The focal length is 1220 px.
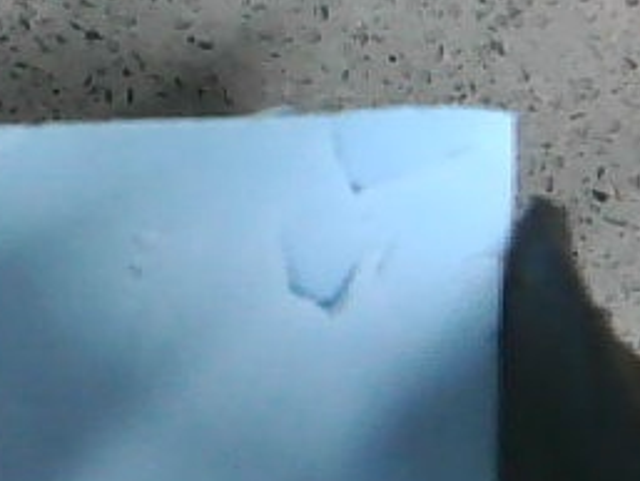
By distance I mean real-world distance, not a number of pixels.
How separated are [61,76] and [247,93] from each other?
1.42 inches

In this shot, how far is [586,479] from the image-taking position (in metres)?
0.099

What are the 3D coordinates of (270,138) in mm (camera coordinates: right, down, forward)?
(-5, -10, 115)

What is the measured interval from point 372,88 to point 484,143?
0.397ft

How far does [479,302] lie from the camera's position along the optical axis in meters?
0.118

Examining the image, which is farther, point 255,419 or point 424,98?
point 424,98

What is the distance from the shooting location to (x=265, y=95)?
235 mm

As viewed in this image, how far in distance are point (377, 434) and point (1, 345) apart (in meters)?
0.035

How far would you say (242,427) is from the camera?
0.114 metres

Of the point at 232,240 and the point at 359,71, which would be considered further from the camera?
the point at 359,71

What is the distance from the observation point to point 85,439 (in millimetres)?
112

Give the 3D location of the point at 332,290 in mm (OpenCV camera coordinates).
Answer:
(1, 5, 115)

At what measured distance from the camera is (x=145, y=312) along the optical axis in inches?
4.39

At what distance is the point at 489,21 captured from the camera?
0.244 metres

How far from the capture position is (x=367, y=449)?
11.7 cm

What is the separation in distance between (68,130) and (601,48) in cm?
16.3

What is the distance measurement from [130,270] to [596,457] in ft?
0.140

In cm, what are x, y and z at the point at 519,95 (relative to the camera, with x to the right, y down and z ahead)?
(4.0, -2.9, 24.5)

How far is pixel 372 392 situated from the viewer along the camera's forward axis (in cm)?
11.6
